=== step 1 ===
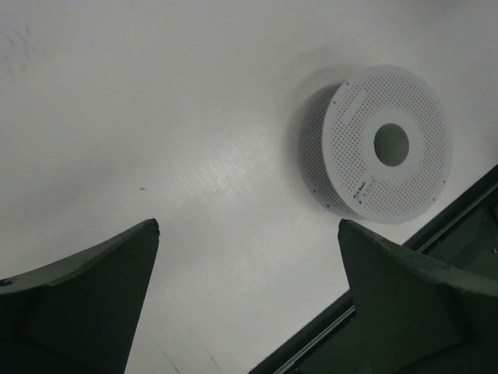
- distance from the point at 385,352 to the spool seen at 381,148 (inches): 14.2
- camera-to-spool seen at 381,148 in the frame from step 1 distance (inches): 16.3
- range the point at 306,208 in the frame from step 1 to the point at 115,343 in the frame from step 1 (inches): 13.3
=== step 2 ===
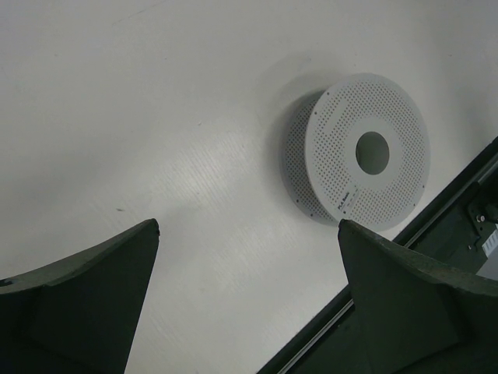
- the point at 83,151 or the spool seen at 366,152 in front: point at 83,151
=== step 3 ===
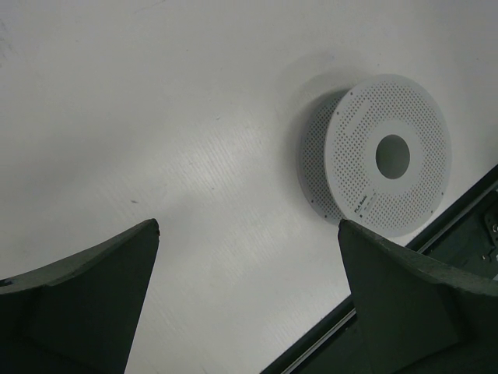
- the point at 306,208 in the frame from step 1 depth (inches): 16.4
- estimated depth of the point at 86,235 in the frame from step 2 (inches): 12.7
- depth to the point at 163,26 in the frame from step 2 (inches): 13.7
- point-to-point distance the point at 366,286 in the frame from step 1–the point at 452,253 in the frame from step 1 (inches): 18.7
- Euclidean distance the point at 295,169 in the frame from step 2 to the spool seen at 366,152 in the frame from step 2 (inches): 4.3
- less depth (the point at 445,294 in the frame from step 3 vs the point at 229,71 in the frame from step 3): point at 445,294 in the frame from step 3
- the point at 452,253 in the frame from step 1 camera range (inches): 19.3
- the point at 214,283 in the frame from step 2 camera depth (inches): 14.7
